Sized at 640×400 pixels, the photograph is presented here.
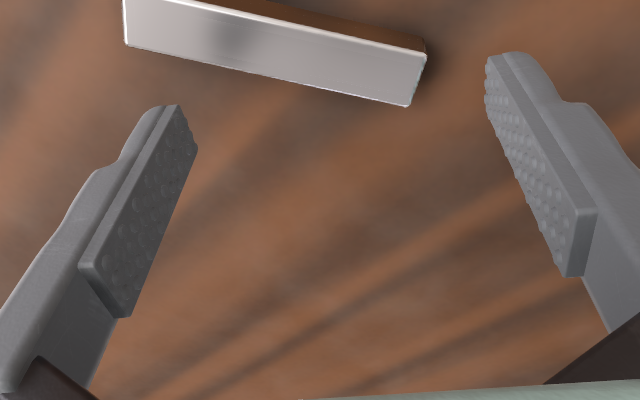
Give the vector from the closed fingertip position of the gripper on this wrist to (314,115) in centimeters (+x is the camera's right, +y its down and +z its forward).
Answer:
(-0.5, -0.7, 5.3)

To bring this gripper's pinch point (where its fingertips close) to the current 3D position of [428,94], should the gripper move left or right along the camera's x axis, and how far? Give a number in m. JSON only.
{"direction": "right", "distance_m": 0.036}

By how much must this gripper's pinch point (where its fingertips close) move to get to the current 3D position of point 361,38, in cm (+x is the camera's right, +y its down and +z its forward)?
(1.0, -2.4, 1.8)

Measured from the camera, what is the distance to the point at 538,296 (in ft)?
0.79

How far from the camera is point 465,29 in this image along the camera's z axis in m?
0.16

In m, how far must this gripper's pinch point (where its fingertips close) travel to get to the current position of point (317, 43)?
0.03

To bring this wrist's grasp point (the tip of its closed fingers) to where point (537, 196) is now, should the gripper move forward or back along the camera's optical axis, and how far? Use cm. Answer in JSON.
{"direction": "back", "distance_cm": 3.9}

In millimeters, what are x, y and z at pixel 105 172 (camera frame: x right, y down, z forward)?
(-48, -6, 109)

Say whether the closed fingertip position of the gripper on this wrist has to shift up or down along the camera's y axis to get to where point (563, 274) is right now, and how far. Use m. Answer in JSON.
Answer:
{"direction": "down", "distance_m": 0.038}

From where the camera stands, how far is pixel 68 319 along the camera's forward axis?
0.08m

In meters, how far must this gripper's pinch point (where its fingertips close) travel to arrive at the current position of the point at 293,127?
0.06

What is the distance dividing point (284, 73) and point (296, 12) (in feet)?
0.06

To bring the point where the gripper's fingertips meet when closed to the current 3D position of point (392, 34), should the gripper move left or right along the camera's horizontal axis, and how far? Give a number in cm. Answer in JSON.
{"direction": "right", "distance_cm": 2.0}

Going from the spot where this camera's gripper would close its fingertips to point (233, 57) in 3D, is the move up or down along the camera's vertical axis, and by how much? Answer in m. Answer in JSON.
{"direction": "up", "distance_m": 0.020}

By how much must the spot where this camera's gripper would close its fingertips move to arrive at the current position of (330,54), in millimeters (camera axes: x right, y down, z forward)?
(0, -20, 21)

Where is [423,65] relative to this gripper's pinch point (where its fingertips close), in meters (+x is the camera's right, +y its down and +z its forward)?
(0.029, -0.017, 0.021)

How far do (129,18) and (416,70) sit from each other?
0.298 ft

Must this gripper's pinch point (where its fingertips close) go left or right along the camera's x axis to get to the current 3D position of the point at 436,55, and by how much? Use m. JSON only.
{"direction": "right", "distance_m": 0.037}

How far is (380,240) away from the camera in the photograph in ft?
0.74
